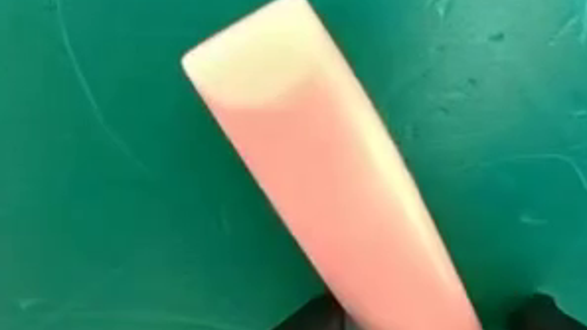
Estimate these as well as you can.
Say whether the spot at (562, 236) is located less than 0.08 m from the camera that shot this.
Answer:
No
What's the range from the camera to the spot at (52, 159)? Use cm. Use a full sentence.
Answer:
From the viewpoint of this photo, the spot at (52, 159) is 10.7 cm away.
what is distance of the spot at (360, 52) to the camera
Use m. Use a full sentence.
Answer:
Along the camera's viewing axis, the spot at (360, 52) is 0.101 m out.
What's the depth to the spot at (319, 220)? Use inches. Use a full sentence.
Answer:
In camera coordinates, the spot at (319, 220) has a depth of 4.0 in.
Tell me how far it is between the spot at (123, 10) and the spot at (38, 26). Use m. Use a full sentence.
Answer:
The estimated distance from the spot at (38, 26) to the spot at (123, 10) is 0.013 m.
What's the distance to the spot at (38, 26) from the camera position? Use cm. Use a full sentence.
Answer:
The spot at (38, 26) lies at roughly 10.2 cm from the camera.
